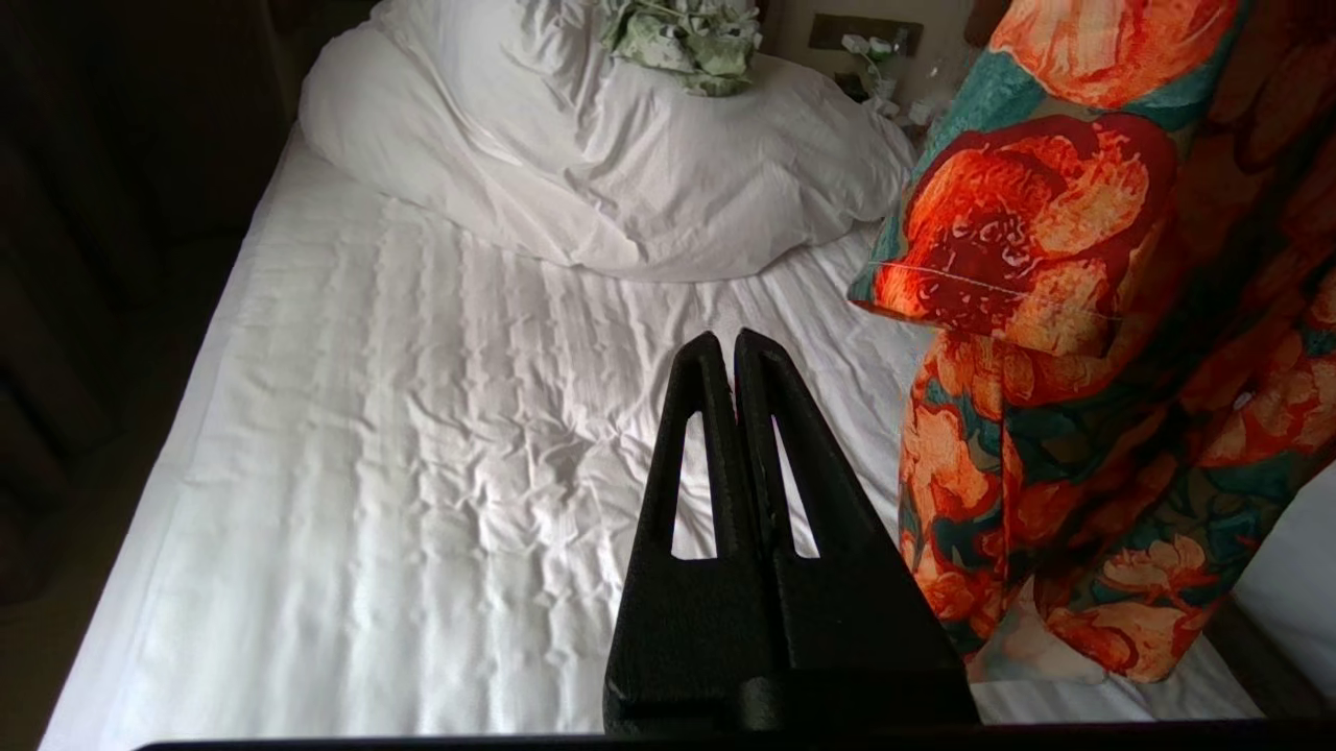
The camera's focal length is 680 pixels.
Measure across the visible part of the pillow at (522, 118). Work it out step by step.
Physical size ≈ 101.1 cm
Edges: (320, 58), (864, 220)
Apparent size = √((864 - 320)² + (220 - 58)²) = 568 px
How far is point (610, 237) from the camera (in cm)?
106.0
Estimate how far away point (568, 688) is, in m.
0.63
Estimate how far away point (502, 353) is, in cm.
95.2
